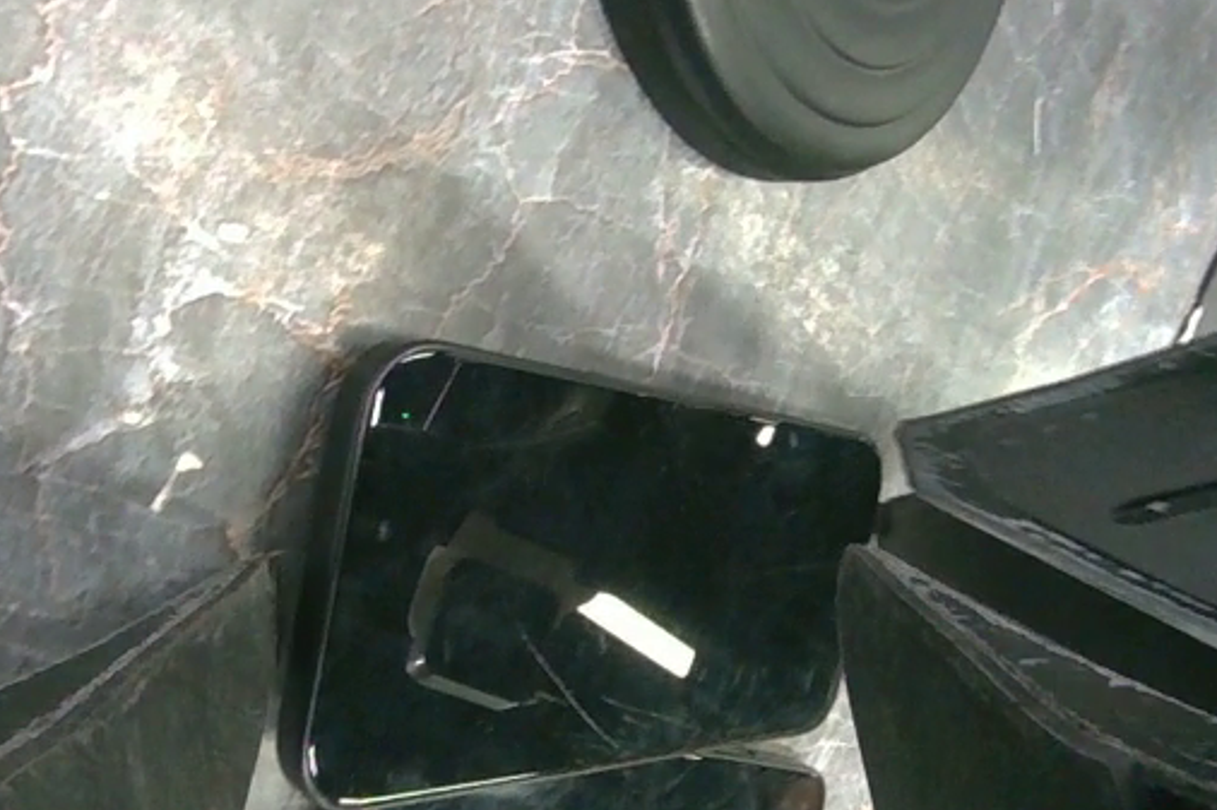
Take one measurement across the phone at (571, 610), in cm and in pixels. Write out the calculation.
Actual span ≈ 6.9 cm
Edge pixels: (536, 775), (620, 387)
Span in pixels = √((620 - 536)² + (775 - 387)²) = 397 px
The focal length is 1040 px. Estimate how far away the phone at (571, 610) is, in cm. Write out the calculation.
Distance = focal length × actual span / span in pixels = 1040 × 6.9 / 397 = 18.1 cm
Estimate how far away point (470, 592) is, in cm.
16.3
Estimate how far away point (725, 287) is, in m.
0.203
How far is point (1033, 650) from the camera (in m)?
0.103
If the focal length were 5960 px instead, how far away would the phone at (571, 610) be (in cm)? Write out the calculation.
Distance = focal length × actual span / span in pixels = 5960 × 6.9 / 397 = 103.6 cm
